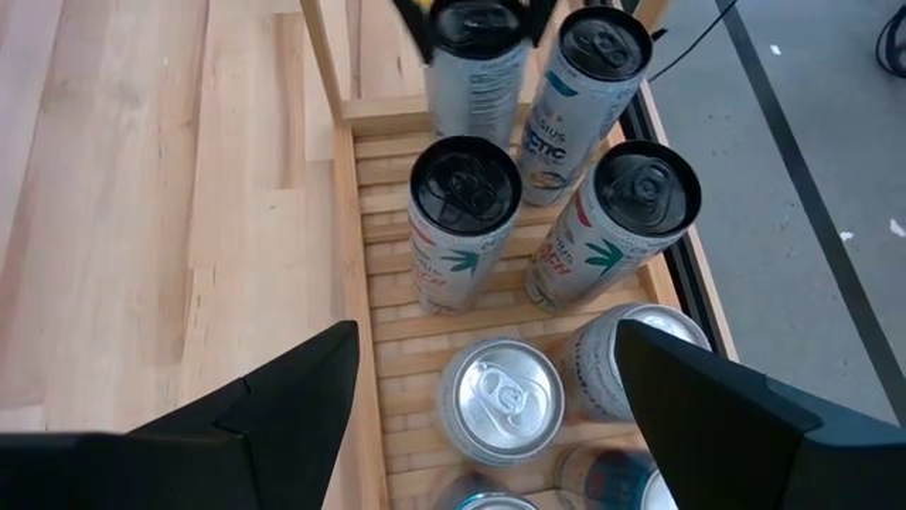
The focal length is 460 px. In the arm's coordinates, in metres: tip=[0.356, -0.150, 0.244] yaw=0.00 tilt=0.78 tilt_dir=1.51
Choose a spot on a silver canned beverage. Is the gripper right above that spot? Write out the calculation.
Silver canned beverage: at (583, 356)
Where the gripper would land: (454, 401)
Offset right in the picture ≈ 0.073 m
Offset up in the picture ≈ 0.026 m
Picture right, in the arm's axes = (cos(yaw), sin(yaw)) = (cos(0.00), sin(0.00)) = (1.000, 0.000)
Picture up, in the arm's axes = (-sin(yaw), cos(yaw)) = (0.000, 1.000)
Move = offset right × picture right + offset up × picture up = 0.073 × (1.000, 0.000) + 0.026 × (0.000, 1.000) = (0.073, 0.026) m
Target = tip + move = (0.356, -0.150) + (0.073, 0.026) = (0.429, -0.124) m
Length of the move = √(0.073² + 0.026²) = 0.077 m
Lined up (within 0.02 m)? 0.077 ≥ 0.02, so no
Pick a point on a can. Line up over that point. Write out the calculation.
Can: at (599, 58)
Where the gripper would land: (454, 401)
Offset right in the picture ≈ 0.079 m
Offset up in the picture ≈ 0.182 m
Picture right, in the arm's axes = (cos(yaw), sin(yaw)) = (cos(0.00), sin(0.00)) = (1.000, 0.000)
Picture up, in the arm's axes = (-sin(yaw), cos(yaw)) = (0.000, 1.000)
Move = offset right × picture right + offset up × picture up = 0.079 × (1.000, 0.000) + 0.182 × (0.000, 1.000) = (0.079, 0.182) m
Target = tip + move = (0.356, -0.150) + (0.079, 0.182) = (0.435, 0.032) m
Length of the move = √(0.079² + 0.182²) = 0.198 m
Lined up already (within 0.02 m)? 0.198 ≥ 0.02, so no
